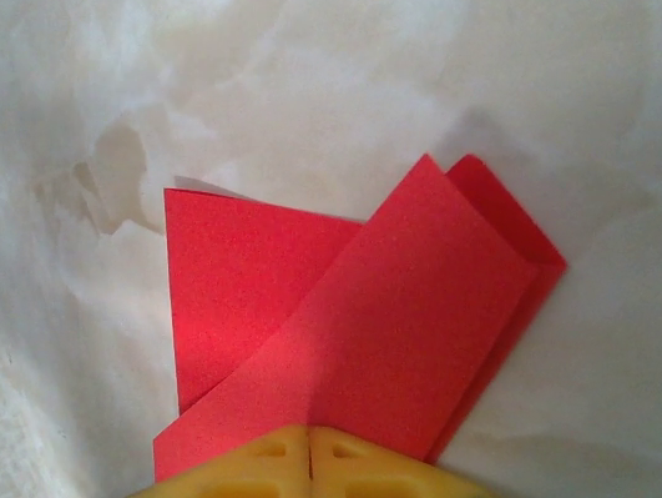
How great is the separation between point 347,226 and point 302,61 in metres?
0.027

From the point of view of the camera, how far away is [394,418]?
78mm

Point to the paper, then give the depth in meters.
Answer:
(382, 325), 0.075 meters

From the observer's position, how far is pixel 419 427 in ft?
0.246

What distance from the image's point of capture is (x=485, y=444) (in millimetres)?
69

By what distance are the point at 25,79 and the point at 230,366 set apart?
116 mm

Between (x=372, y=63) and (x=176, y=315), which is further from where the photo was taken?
(x=176, y=315)

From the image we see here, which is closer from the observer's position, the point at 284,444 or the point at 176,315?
the point at 284,444

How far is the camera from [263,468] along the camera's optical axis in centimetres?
7.2

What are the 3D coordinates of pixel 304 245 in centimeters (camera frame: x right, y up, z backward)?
(-0.5, 0.1, -8.3)

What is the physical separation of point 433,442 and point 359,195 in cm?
3.9

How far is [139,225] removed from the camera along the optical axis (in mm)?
120

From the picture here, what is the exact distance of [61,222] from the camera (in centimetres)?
15.2

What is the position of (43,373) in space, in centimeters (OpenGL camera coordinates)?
(-12.0, -5.2, -19.5)

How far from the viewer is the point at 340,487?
67 mm

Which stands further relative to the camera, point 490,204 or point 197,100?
point 197,100

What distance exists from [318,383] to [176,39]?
0.072m

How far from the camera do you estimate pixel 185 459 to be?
4.84 inches
